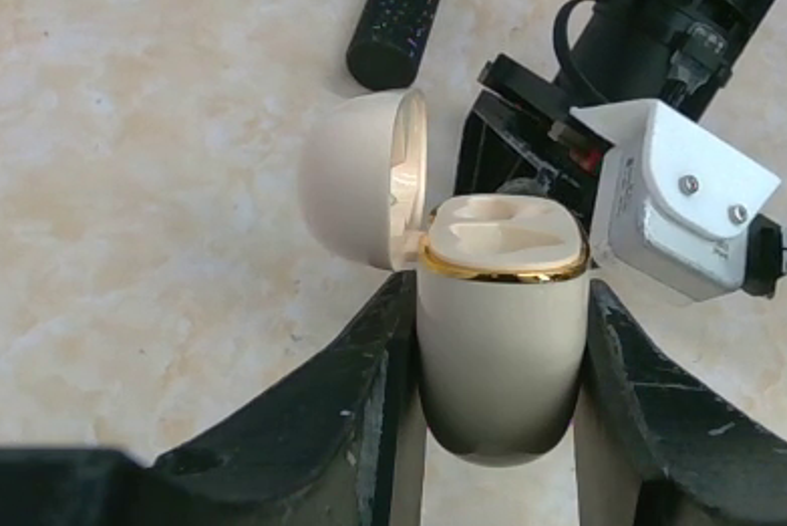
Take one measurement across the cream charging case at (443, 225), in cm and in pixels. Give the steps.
True size ≈ 5.2 cm
Edge pixels: (365, 96), (566, 426)
Apparent size = √((566 − 365)² + (426 − 96)²) = 386 px
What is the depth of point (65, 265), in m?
0.367
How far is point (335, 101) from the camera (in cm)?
46.4
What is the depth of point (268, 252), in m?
0.395
